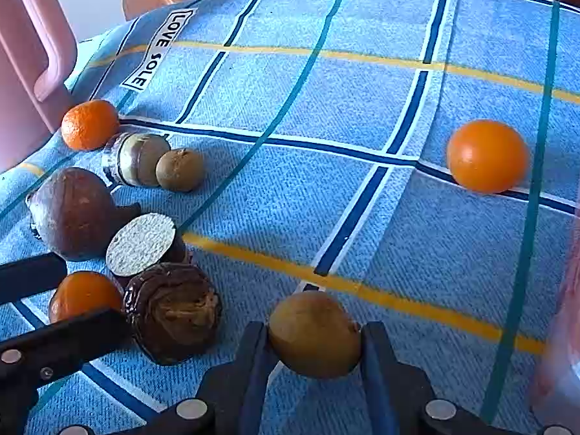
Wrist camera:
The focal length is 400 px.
Query: From this vantage point, how far off is the small round yellow-brown fruit at (315, 335)? A rough figure will do.
Result: 11 cm.
